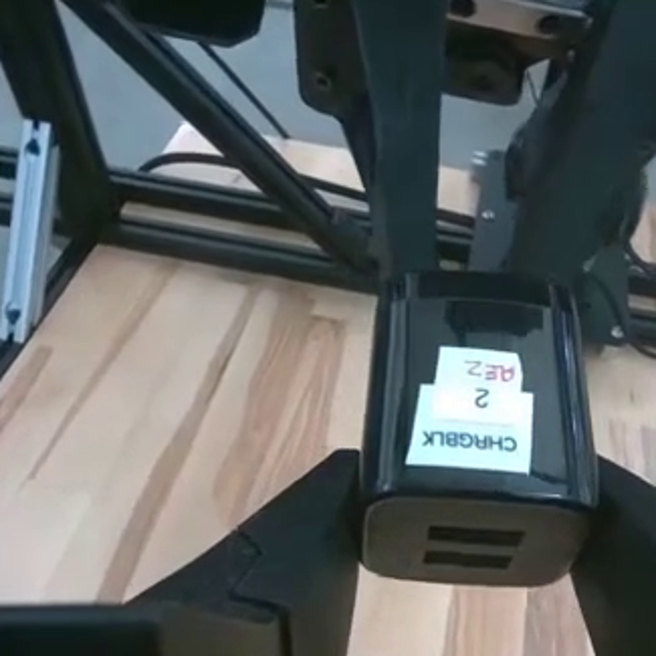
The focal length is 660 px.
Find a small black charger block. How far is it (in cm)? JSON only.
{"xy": [481, 485], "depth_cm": 8.2}
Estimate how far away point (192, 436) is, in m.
0.42
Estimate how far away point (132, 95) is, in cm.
50.5
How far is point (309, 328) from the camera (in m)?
0.49
